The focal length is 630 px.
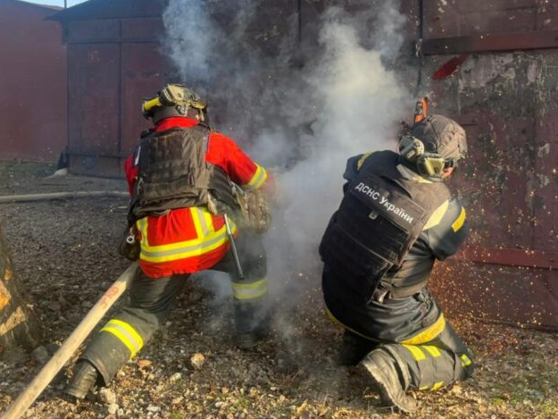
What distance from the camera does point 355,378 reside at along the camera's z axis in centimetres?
361

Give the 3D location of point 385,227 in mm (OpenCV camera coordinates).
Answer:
(552, 92, 3230)

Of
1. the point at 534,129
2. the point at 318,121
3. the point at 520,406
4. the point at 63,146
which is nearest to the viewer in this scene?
the point at 520,406

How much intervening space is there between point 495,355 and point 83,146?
348 inches

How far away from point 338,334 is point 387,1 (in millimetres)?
2300

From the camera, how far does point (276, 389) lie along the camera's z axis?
3525mm

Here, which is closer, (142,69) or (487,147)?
(487,147)

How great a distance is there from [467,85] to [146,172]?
2.15 meters

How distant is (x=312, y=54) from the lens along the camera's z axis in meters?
4.62

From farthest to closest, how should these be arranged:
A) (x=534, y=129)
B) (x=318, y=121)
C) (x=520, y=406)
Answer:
(x=318, y=121) → (x=534, y=129) → (x=520, y=406)

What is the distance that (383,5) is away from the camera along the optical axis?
169 inches

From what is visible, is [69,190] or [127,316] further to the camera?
[69,190]

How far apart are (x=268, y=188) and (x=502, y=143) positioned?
158cm

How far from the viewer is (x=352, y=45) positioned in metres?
4.45

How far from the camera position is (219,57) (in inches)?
201

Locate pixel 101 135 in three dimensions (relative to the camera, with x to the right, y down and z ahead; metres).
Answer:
(-3.00, -1.26, 10.75)

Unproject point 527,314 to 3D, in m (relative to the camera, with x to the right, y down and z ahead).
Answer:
(1.65, 0.70, 4.10)

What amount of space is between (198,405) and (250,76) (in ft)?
8.59

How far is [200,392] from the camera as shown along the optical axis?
138 inches

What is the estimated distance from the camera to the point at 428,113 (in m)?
4.22

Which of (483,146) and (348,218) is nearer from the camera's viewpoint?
(348,218)

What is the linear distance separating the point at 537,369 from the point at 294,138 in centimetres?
236

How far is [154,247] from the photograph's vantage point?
3.65 metres
